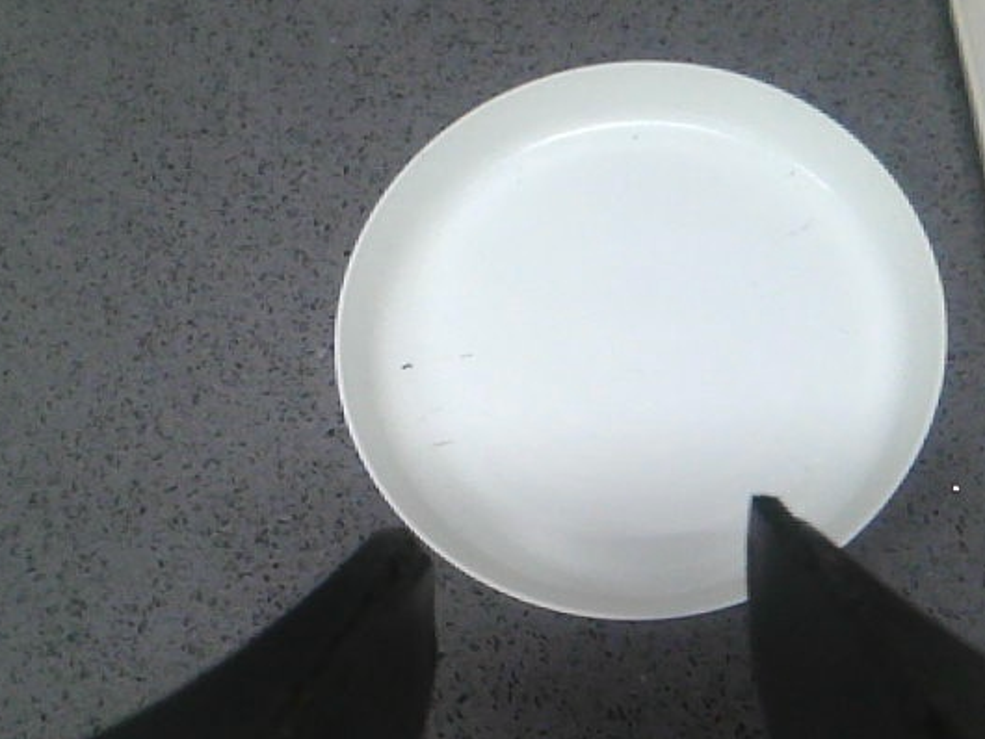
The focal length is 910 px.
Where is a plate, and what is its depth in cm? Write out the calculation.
Location: (642, 303)
Opposite edges: (377, 484), (899, 191)
Size in the image = sqrt((899 - 377)^2 + (484 - 191)^2) = 599 px
True size ≈ 18.3 cm
Depth = focal length * true size / size in the image = 910 * 18.3 / 599 = 27.8 cm
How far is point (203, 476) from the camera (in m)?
0.296
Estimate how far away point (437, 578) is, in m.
0.274
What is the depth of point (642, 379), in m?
0.291
